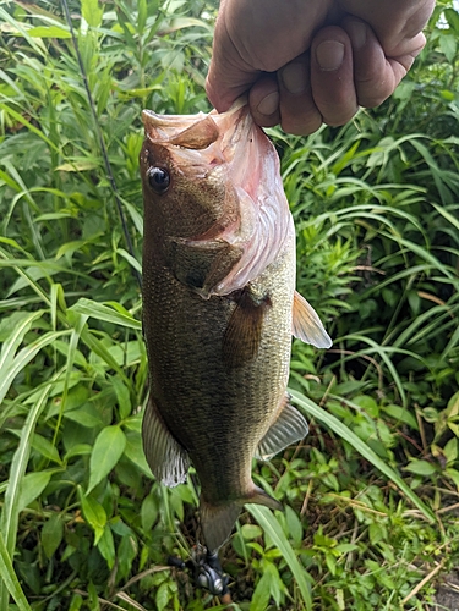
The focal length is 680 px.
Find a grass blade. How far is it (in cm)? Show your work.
Pixel: (360, 449)
Edges: (289, 390), (435, 519)
Apparent span = √((435 − 289)² + (519 − 390)²) = 195 px
Real span ≈ 19.0 cm
Distance = focal length × real span ÷ apparent span = 680 × 19.0 ÷ 195 = 66.3 cm
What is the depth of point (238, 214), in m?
0.485
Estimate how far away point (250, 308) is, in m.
0.500
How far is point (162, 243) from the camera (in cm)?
49.2
